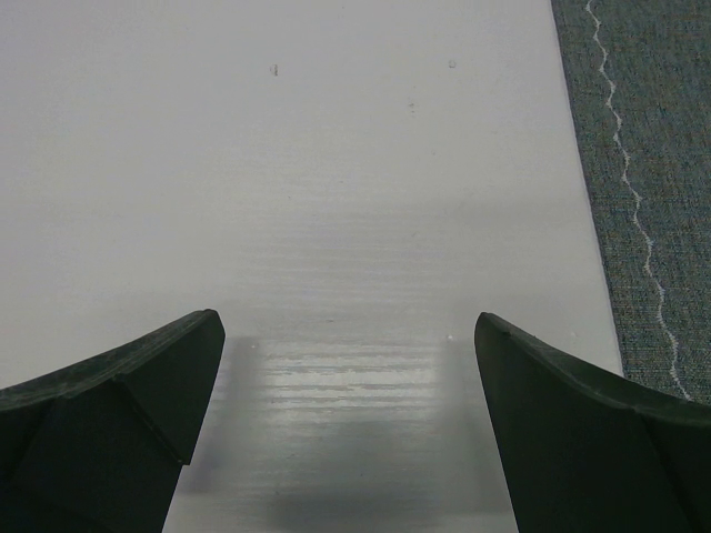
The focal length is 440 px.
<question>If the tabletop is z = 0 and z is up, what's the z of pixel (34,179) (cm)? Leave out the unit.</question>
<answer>0.0</answer>
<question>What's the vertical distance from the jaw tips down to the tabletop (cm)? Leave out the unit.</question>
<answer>2.9</answer>
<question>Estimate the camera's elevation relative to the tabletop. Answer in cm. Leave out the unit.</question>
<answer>17.5</answer>
